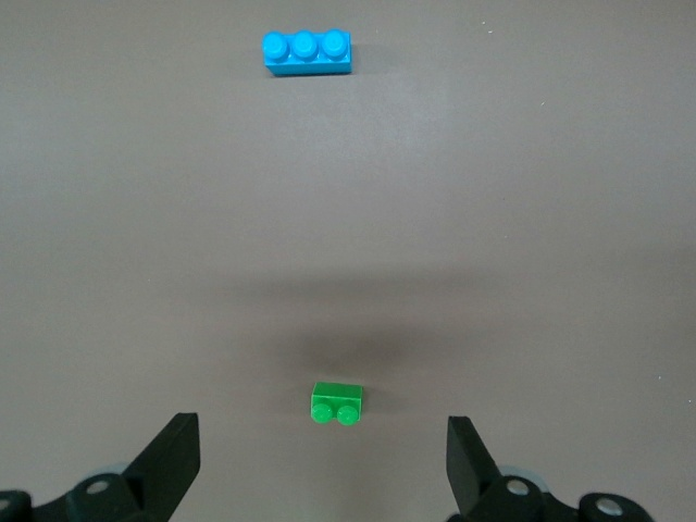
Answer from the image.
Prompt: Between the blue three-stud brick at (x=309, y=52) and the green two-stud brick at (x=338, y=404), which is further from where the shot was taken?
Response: the green two-stud brick

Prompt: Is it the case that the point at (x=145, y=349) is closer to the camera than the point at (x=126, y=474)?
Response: no

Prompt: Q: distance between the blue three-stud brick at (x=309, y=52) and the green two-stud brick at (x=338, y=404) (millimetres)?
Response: 404 millimeters

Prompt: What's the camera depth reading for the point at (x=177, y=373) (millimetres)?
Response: 564 millimeters

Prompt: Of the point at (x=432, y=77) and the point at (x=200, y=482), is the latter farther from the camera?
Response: yes

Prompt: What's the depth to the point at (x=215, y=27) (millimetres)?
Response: 485 millimeters

